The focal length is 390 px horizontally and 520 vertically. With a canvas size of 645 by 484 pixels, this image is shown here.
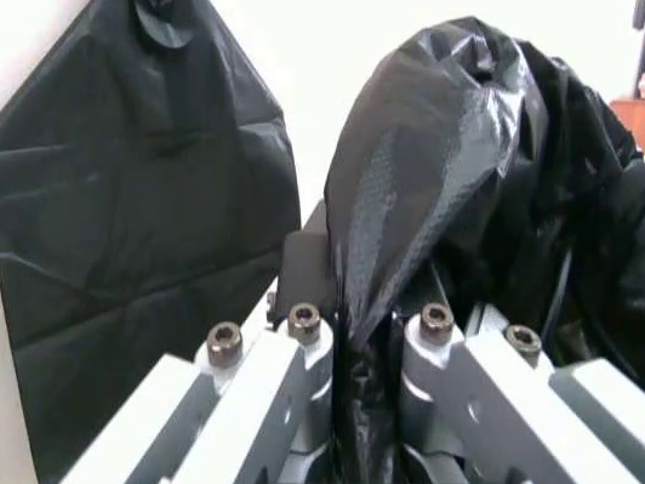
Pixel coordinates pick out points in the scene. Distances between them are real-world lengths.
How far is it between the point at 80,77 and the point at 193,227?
14.7 cm

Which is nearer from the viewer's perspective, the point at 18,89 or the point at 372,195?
the point at 372,195

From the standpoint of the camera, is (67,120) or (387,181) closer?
(387,181)

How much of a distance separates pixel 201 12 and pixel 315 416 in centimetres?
37.4

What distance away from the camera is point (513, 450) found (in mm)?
68

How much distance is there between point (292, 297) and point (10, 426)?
0.386 metres

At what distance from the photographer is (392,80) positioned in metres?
0.119

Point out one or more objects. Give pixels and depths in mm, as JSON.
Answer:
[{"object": "bag", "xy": [435, 164], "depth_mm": 102}]

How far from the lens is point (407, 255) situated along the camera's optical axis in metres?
0.100

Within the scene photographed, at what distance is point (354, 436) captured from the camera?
0.099 meters

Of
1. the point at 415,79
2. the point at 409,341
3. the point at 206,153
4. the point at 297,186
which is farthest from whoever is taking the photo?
the point at 297,186

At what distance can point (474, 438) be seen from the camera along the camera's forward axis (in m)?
0.078

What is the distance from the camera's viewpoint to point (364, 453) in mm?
99

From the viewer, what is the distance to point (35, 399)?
13.20 inches

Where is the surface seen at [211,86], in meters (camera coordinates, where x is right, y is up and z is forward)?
(-0.115, 0.121, 0.403)

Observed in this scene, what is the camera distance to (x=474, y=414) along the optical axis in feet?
0.254

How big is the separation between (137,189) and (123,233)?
0.111 ft

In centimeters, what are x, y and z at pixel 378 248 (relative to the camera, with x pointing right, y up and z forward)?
(1.5, -0.1, 10.3)
